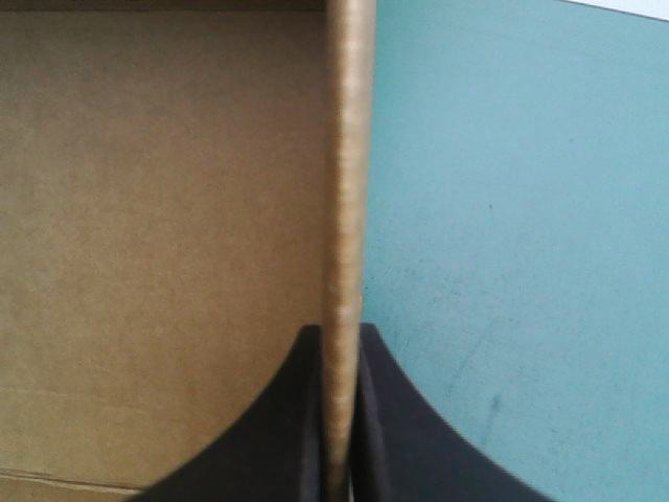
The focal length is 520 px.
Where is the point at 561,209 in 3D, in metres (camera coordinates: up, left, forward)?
(0.013, -0.177, 0.402)

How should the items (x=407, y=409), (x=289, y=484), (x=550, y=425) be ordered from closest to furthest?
1. (x=289, y=484)
2. (x=407, y=409)
3. (x=550, y=425)

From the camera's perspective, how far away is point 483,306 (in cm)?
38.3

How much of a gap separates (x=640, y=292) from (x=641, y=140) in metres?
0.12

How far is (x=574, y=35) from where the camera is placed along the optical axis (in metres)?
0.45

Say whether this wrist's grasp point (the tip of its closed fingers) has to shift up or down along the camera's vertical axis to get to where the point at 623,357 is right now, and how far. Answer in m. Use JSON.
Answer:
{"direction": "down", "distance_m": 0.058}

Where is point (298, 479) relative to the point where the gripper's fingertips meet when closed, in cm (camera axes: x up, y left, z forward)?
(0.1, 0.6, -5.9)

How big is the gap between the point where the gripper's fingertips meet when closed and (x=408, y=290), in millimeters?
278

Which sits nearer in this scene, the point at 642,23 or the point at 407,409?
the point at 407,409

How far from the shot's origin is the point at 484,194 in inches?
16.25

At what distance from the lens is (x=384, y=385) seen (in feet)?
0.30

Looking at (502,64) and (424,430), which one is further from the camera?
(502,64)

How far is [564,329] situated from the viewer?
0.37 meters

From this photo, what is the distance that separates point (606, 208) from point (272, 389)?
38.2 centimetres

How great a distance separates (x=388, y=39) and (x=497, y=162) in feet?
0.51

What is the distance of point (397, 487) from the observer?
0.202 feet

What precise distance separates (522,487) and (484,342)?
328mm

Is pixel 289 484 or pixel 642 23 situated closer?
pixel 289 484

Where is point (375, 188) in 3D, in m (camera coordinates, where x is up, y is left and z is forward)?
(0.031, -0.035, 0.425)

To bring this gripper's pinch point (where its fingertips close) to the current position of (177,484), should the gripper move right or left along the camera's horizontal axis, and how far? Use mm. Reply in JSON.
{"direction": "left", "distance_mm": 20}

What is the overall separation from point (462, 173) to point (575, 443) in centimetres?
21.0

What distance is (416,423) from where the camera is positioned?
79 millimetres

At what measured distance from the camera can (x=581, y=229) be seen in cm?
39.5

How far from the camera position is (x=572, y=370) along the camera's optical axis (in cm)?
36.2

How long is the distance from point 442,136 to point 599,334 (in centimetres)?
19.1

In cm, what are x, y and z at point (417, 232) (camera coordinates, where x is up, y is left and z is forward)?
(-0.5, -6.7, 40.8)

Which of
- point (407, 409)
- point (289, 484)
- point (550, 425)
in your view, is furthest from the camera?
point (550, 425)
